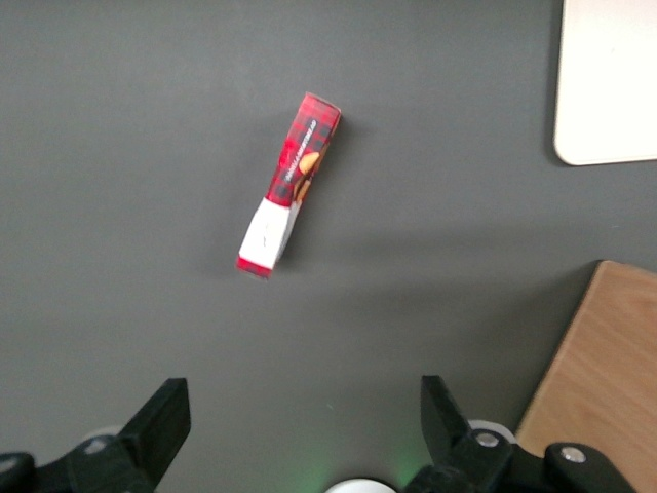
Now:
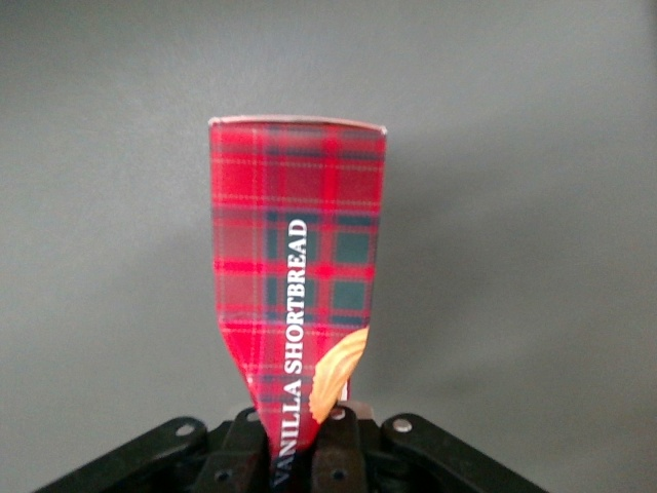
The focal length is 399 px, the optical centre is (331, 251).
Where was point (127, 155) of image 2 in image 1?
[220, 40]
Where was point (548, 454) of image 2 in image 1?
[421, 326]
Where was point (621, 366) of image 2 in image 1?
[482, 279]
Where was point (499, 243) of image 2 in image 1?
[428, 172]
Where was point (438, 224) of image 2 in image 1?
[395, 147]
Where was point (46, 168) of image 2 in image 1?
[167, 31]
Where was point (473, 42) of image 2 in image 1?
[447, 41]
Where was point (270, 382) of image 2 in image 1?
moved
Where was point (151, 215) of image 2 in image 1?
[222, 82]
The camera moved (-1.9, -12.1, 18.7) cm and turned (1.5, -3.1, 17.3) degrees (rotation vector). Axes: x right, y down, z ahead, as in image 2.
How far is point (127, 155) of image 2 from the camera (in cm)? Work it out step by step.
Same point in image 1: (220, 40)
Lens distortion: small
Without the rotation = (220, 40) rotated by (-1.5, 3.1, -17.3) degrees = (190, 94)
Shift in x = 190 - 127 = 63 px
Pixels from centre = 190 - 331 = -141 px
Depth = (focal length · move right - pixels from centre · move ahead) / shift = (399 · (-1.9) - (-141) · 18.7) / 63 = (-758.1 - (-2636.7)) / 63 = 1878.6 / 63 = 29.8 cm
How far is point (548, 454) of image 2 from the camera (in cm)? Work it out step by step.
Same point in image 1: (421, 326)
Lens distortion: small
Without the rotation = (421, 326) rotated by (-1.5, 3.1, -17.3) degrees = (464, 304)
Shift in y = 304 - 454 = -150 px
Pixels from centre = 304 - 251 = 53 px
Depth = (focal length · move down - pixels from centre · move ahead) / shift = (399 · (-12.1) - 53 · 18.7) / (-150) = (-4827.9 - 991.1) / (-150) = -5819 / (-150) = 38.8 cm
